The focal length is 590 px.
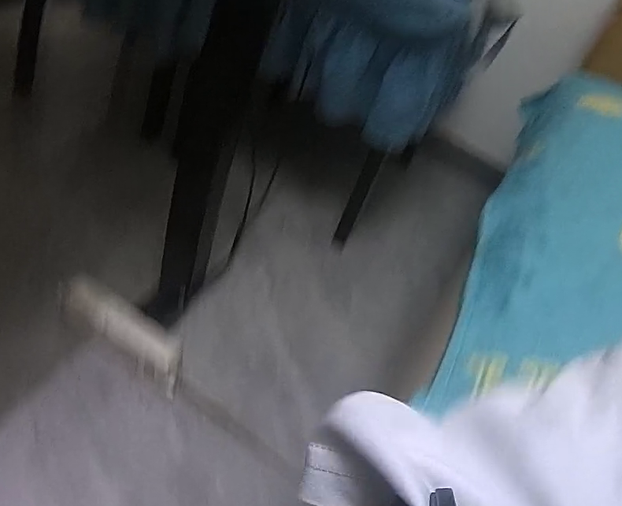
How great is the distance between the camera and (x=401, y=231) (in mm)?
978

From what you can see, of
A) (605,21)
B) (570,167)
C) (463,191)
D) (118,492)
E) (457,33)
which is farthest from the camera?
(463,191)

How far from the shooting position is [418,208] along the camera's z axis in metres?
1.048

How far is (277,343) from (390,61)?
387 mm

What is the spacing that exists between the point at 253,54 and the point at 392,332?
0.426m

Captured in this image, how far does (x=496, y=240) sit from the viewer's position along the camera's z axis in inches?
14.15

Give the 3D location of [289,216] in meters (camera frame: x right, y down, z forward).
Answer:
(-0.035, -0.058, 0.926)

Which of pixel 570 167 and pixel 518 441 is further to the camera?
pixel 570 167

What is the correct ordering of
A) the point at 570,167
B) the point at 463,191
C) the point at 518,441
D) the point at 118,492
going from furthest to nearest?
the point at 463,191 → the point at 118,492 → the point at 570,167 → the point at 518,441

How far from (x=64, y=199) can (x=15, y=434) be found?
1.285 feet

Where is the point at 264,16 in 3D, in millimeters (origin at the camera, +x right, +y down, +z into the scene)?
(-50, -223, 523)

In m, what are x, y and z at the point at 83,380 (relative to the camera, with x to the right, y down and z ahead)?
(-0.261, 0.131, 0.617)

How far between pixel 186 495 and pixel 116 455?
8.5 centimetres

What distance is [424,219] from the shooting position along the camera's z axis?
1.022m

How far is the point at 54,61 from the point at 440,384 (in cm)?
118.5

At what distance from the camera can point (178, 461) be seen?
0.574 m

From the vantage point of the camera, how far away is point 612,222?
0.355 metres

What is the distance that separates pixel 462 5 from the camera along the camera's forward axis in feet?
2.162

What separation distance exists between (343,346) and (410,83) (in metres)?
0.353

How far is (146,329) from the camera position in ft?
2.034

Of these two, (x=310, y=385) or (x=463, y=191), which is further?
(x=463, y=191)

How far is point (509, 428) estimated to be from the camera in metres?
0.177

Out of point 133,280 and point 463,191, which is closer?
point 133,280
